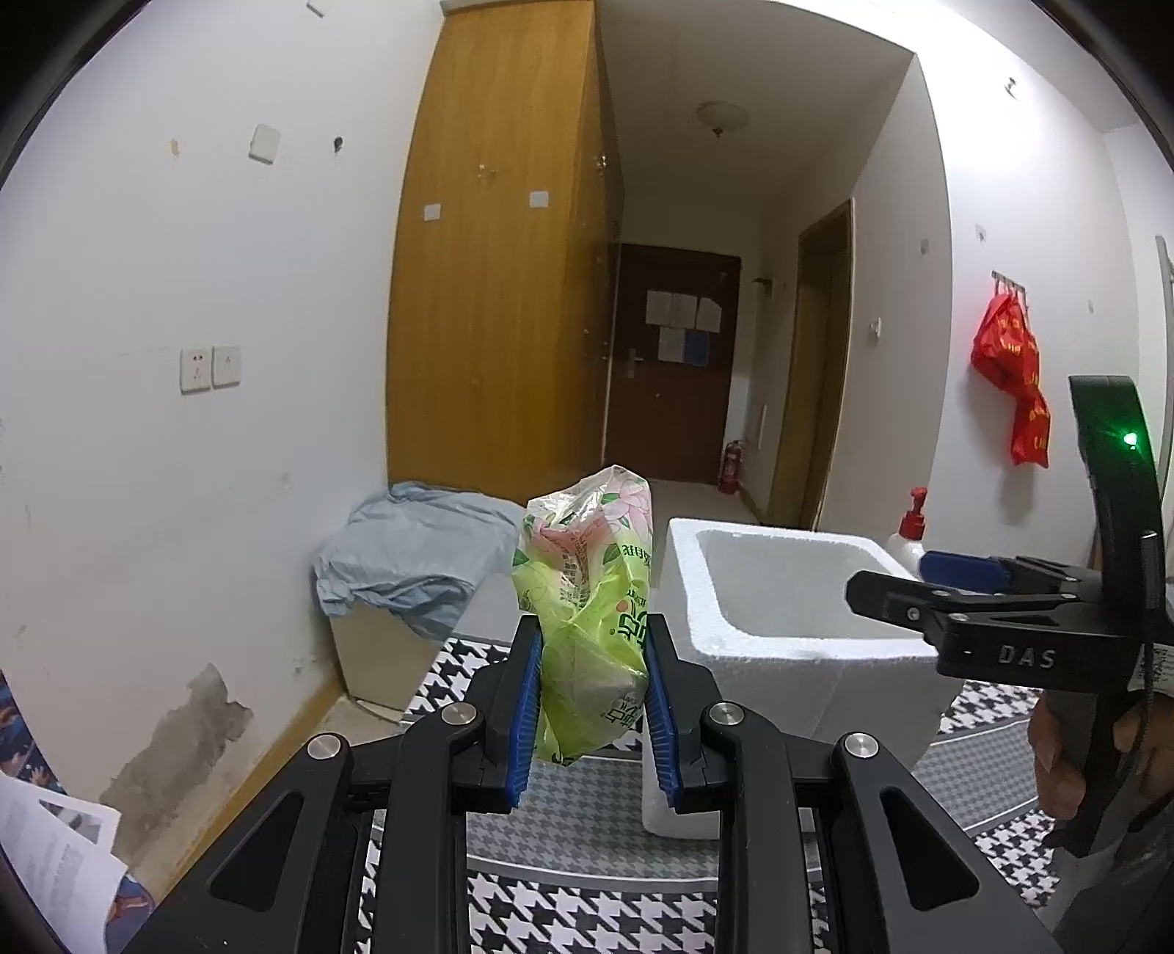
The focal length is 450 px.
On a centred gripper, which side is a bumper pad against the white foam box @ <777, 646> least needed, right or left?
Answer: left
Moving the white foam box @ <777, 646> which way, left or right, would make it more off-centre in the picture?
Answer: right
